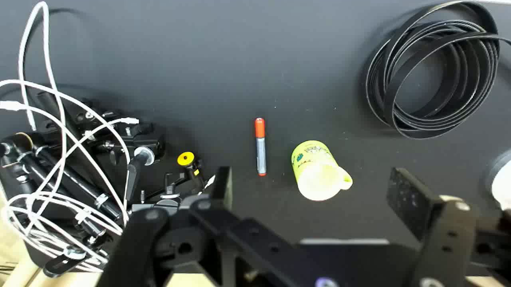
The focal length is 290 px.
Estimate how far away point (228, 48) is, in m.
0.526
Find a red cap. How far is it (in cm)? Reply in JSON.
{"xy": [260, 120], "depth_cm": 57.8}
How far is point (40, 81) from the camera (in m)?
0.536
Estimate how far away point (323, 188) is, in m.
0.544
